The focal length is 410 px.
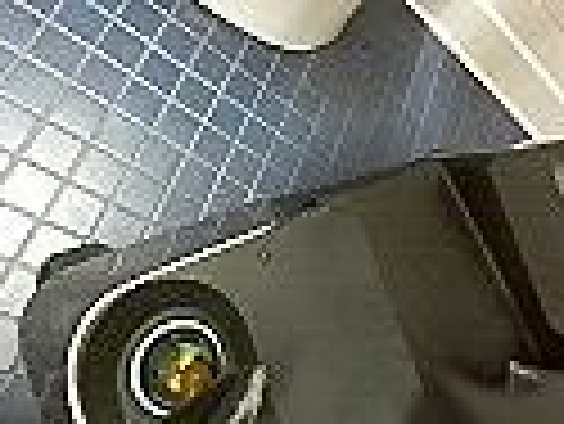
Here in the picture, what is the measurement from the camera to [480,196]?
441mm

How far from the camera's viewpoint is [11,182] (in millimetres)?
469

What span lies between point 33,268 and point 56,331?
252 mm

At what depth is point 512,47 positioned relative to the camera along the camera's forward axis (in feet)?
2.772

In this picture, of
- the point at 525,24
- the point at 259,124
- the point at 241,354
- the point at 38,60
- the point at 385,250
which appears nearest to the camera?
the point at 241,354

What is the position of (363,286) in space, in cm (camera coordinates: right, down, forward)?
(6.5, 6.0, 31.9)

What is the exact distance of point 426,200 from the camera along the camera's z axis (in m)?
0.442

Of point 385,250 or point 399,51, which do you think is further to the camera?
point 399,51

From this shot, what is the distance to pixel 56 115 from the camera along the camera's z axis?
1.633 feet

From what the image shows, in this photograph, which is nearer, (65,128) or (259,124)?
(65,128)

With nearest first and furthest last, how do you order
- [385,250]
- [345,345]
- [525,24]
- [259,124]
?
[345,345]
[385,250]
[259,124]
[525,24]

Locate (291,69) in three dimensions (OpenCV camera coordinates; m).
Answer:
(0.016, -0.235, 0.676)

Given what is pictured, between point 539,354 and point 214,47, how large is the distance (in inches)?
22.93

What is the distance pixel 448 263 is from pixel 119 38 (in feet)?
1.624

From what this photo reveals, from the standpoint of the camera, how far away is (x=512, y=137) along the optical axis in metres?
0.976

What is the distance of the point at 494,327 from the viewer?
0.412 metres

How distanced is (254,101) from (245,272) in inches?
16.26

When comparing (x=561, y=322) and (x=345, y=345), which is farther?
(x=561, y=322)

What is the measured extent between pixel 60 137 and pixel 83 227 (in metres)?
0.110

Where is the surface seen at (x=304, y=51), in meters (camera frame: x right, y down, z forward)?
(0.039, -0.272, 0.693)

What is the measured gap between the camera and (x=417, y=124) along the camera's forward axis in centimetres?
81.6

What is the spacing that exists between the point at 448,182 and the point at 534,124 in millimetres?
705

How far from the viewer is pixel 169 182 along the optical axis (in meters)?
0.555
